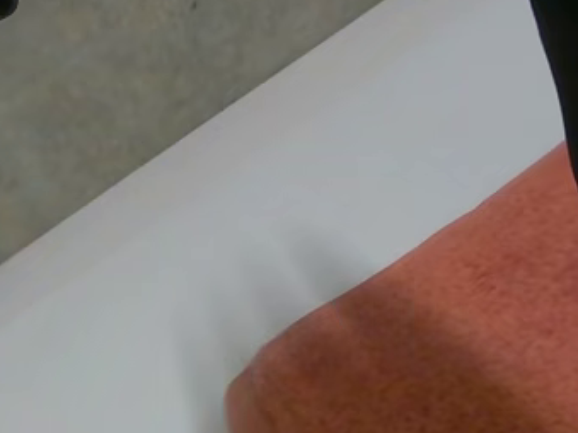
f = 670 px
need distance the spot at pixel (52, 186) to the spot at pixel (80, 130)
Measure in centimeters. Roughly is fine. About 6 centimeters.
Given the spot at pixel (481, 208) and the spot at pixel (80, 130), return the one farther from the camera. The spot at pixel (80, 130).
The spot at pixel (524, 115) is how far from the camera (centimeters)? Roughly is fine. About 34 centimeters.
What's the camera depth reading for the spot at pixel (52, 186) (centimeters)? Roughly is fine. About 64 centimeters.
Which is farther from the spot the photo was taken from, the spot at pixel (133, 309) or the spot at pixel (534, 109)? The spot at pixel (133, 309).
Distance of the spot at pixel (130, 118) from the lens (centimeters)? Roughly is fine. About 64 centimeters.
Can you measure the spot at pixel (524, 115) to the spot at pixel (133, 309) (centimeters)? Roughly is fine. About 25 centimeters.
